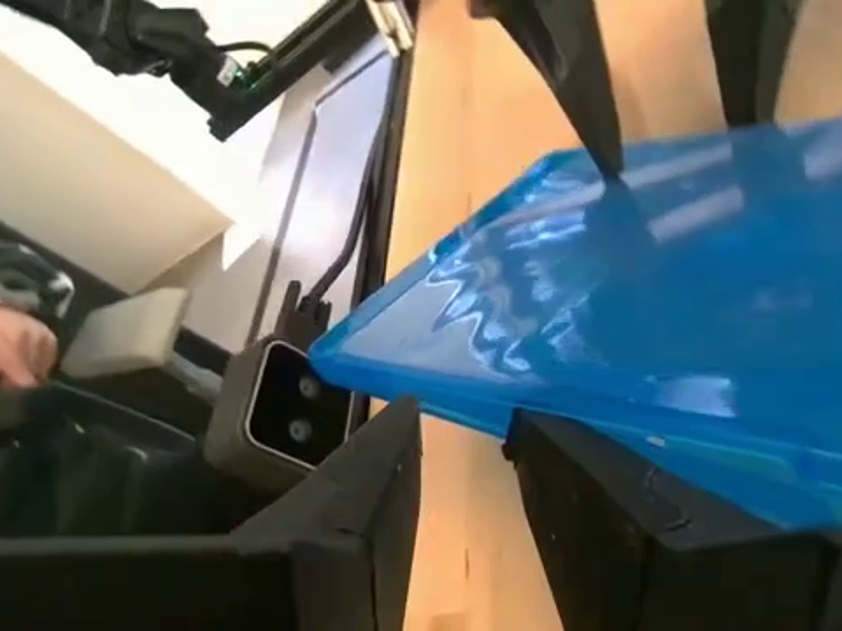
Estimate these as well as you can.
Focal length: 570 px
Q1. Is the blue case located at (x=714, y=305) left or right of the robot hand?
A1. right

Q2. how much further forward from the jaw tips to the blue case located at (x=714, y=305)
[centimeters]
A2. 0.8 centimeters

